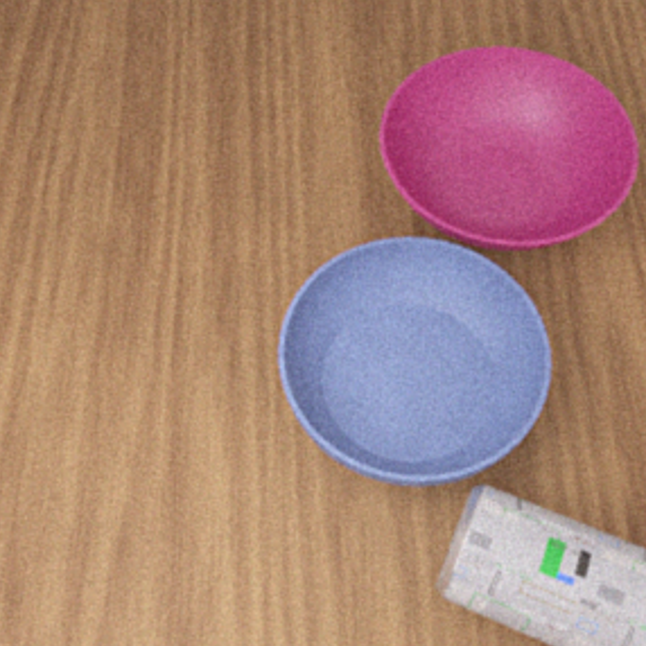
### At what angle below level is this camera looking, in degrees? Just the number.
62

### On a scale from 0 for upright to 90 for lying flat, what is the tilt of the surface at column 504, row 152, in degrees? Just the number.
87

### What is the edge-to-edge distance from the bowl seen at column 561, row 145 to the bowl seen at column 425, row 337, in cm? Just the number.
0.7

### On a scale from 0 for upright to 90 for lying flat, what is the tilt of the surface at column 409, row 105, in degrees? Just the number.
27

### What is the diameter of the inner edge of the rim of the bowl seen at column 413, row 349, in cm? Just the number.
15.8

